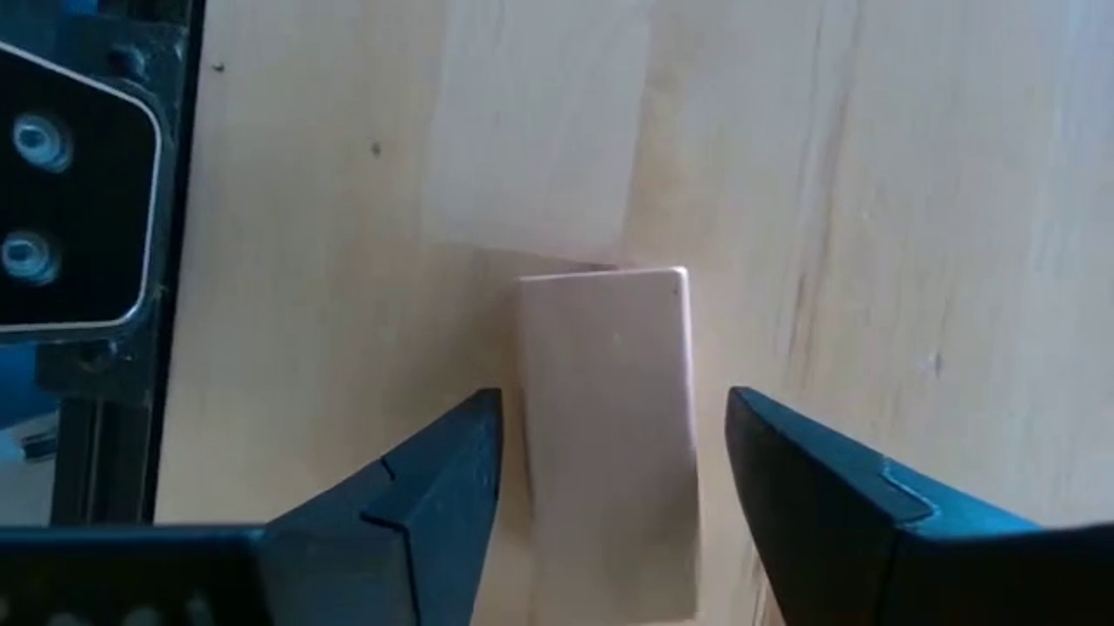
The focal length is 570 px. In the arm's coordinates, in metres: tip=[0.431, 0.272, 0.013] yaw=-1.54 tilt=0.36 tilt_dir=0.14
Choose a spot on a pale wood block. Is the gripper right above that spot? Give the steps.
Pale wood block: pixel (608, 418)
Where the gripper would land: (621, 411)
Offset right in the picture ~ -0.003 m
Offset up in the picture ~ 0.001 m
Picture right, in the arm's axes = (cos(yaw), sin(yaw)) = (cos(-1.54), sin(-1.54)) = (0.031, -1.000)
Picture up, in the arm's axes = (-sin(yaw), cos(yaw)) = (1.000, 0.031)
Move = offset right * picture right + offset up * picture up = -0.003 * (0.031, -1.000) + 0.001 * (1.000, 0.031) = (0.001, 0.003) m
Target = tip + move = (0.431, 0.272) + (0.001, 0.003) = (0.432, 0.275) m
Distance to move = sqrt(0.001**2 + 0.003**2) = 0.003 m
Lined up (within 0.02 m)? 0.003 < 0.02, so yes
